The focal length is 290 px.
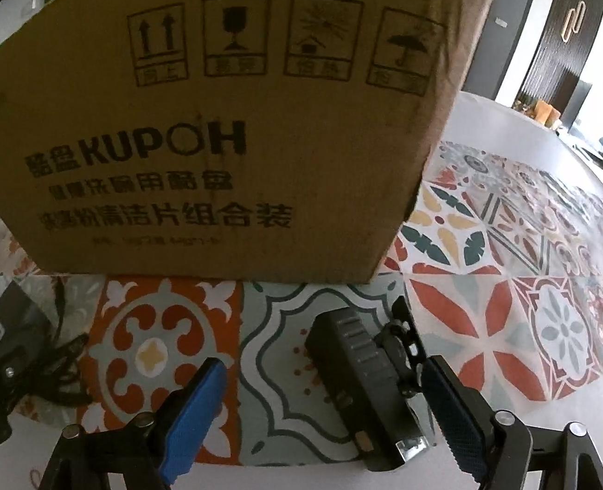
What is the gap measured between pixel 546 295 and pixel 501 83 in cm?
295.7

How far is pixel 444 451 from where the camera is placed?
0.317 feet

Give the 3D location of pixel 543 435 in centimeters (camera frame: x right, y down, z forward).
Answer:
(7.0, 5.3, 4.6)

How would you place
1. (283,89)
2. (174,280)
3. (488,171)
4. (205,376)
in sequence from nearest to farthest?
(283,89) → (205,376) → (174,280) → (488,171)

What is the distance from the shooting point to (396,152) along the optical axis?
8.4cm

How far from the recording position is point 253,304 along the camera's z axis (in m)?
0.144

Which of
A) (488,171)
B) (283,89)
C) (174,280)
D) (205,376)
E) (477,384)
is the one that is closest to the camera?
(283,89)

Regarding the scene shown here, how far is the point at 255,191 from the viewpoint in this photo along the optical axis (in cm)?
10.0

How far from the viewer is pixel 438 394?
83mm

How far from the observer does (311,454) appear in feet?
0.322

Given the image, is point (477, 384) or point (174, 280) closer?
point (477, 384)

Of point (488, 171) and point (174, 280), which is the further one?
point (488, 171)

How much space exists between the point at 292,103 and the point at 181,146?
38mm

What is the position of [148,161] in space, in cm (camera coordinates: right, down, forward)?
(-5.3, -3.1, 8.7)

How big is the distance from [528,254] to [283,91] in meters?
0.231

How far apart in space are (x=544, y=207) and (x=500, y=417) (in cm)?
30.3

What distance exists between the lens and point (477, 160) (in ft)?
0.900

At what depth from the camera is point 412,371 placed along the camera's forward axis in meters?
0.106

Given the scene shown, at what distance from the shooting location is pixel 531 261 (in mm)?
180

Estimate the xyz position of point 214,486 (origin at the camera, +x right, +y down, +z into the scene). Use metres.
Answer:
(-0.040, 0.100, 0.085)

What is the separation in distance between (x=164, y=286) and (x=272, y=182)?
0.313ft

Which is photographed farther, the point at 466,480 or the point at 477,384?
the point at 477,384

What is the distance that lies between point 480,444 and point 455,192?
21.9 cm
